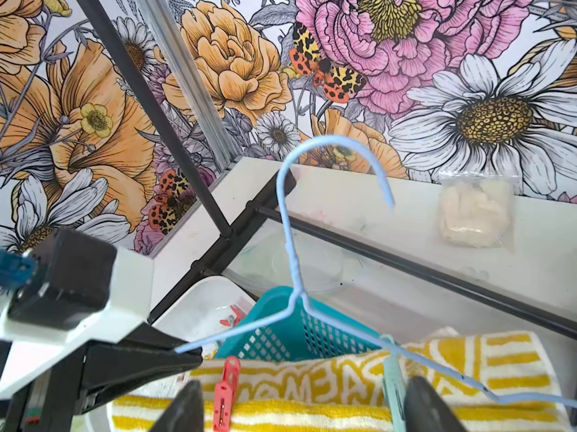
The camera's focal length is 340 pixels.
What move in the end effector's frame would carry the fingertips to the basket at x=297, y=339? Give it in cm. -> It's 1.2 centimetres to the left, 28.6 centimetres down and 27.7 centimetres forward.
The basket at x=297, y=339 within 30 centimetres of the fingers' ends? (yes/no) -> No.
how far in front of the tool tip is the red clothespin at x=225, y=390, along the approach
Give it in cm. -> 11.5 centimetres along the approach axis.
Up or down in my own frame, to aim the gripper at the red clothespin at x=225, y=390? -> You'd move down.
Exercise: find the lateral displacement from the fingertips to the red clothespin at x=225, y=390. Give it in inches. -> 2.5 inches to the left.
